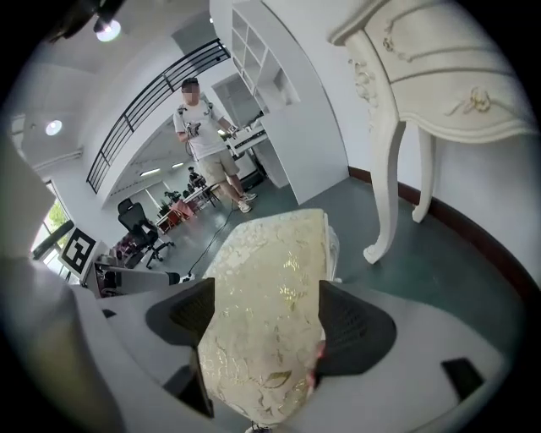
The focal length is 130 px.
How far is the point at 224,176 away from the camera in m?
1.394

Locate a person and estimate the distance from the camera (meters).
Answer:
(207, 119), 1.069 meters

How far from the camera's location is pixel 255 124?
0.806 metres

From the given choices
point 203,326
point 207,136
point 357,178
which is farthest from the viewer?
point 207,136

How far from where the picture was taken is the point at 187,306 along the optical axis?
1.97 inches

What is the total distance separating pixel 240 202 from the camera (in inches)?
63.89

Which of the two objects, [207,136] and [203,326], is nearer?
[203,326]

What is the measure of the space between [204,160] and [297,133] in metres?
0.985

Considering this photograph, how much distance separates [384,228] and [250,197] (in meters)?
1.655

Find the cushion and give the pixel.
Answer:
[270, 297]

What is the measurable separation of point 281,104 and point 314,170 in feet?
3.504

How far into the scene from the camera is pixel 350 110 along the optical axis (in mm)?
640

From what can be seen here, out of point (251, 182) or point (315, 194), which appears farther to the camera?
point (251, 182)

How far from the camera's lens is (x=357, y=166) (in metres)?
0.907

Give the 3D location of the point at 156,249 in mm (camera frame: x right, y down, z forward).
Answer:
(-1972, 550, 1845)

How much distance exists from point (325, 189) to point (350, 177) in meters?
0.289

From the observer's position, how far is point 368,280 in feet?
1.363

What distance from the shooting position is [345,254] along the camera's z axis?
565 millimetres

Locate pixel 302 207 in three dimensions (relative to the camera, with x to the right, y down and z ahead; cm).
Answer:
(30.4, -9.2, 106.7)
